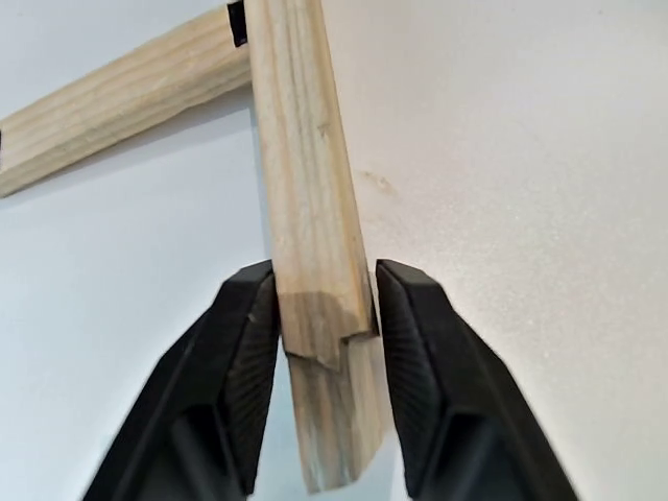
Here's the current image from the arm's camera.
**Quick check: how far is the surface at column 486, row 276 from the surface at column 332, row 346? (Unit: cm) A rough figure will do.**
Approximately 6 centimeters.

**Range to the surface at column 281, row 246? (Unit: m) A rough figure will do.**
Roughly 0.09 meters.

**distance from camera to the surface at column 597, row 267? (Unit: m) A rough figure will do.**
0.10 meters.

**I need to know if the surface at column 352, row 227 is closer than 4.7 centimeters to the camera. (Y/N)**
N

